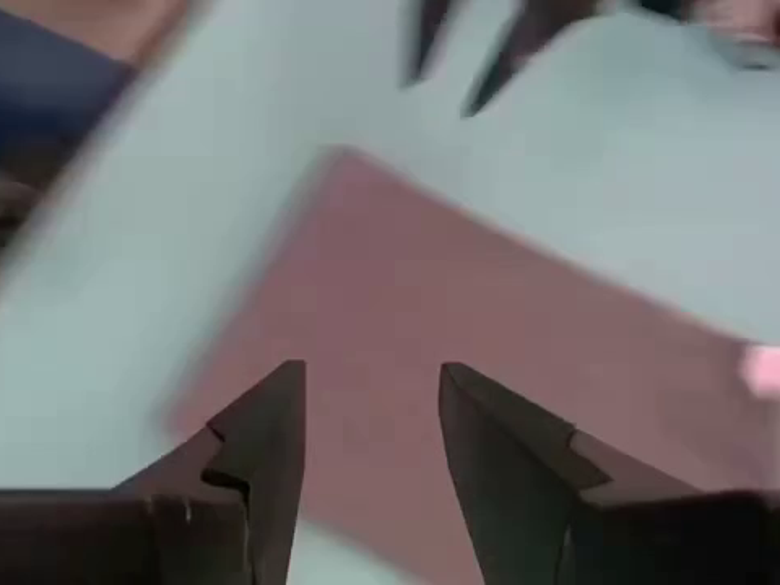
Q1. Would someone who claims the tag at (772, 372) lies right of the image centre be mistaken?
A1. no

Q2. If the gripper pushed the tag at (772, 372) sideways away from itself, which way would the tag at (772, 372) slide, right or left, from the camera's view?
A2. right

